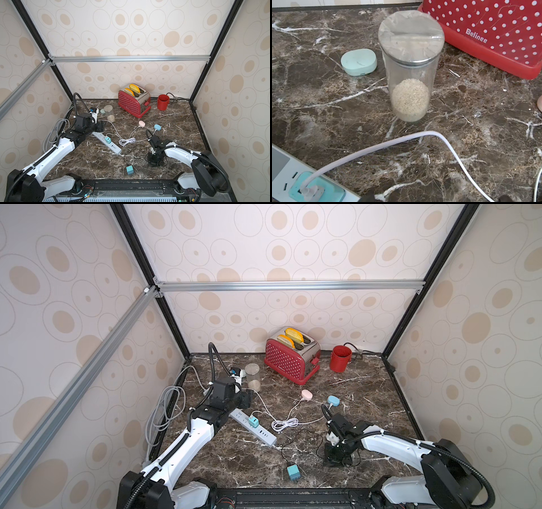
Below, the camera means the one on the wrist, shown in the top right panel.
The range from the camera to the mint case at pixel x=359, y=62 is 0.339 meters.
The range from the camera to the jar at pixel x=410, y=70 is 0.192 meters.
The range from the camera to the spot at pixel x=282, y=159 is 0.262 meters.
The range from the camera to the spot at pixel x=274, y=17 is 0.420 meters.
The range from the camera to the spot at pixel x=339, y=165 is 0.278 meters.
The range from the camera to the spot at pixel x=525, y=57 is 0.310 meters.
